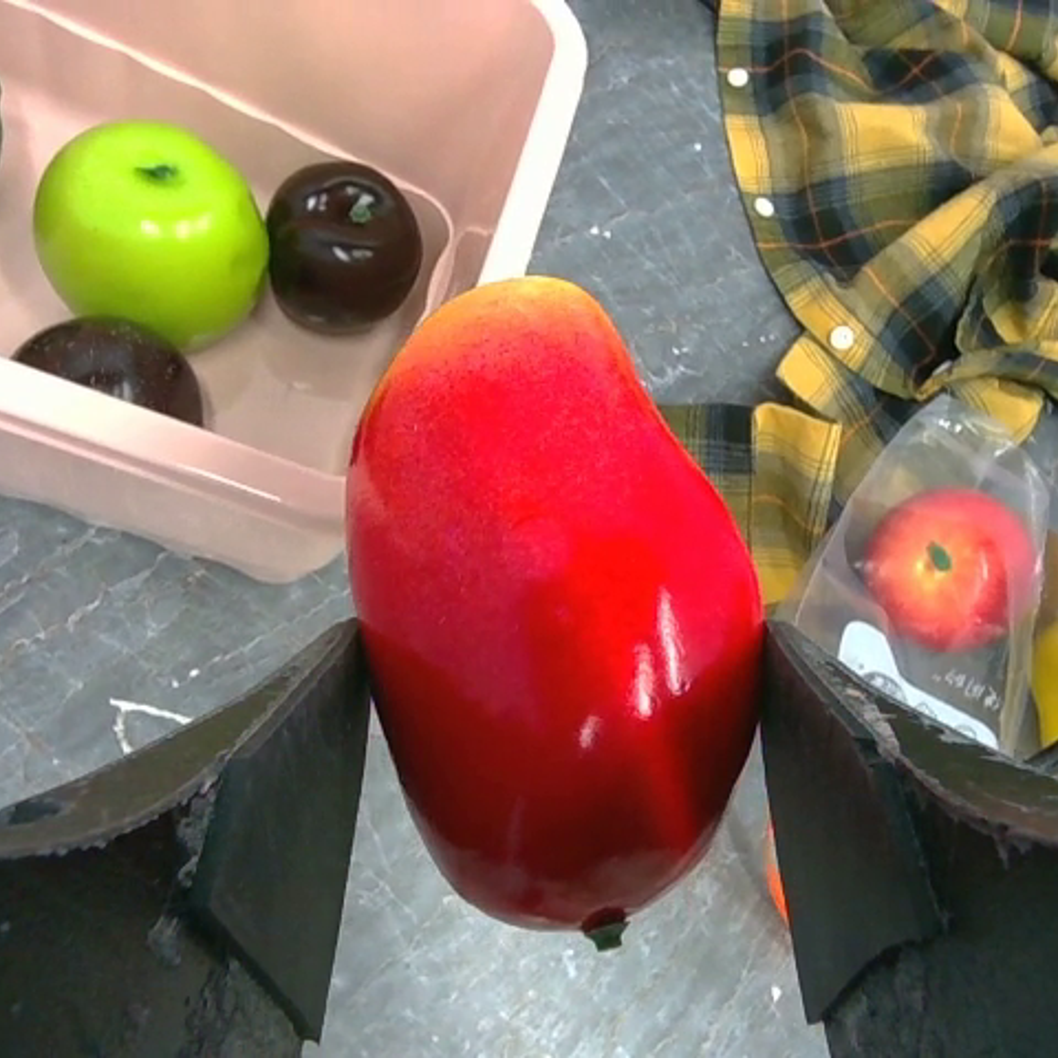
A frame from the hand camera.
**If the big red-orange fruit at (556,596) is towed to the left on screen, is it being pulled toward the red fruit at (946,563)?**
no

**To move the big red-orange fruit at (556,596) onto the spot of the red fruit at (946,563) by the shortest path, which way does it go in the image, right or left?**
right

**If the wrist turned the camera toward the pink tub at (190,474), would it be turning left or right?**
left

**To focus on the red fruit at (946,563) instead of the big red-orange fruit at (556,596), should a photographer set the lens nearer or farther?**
farther

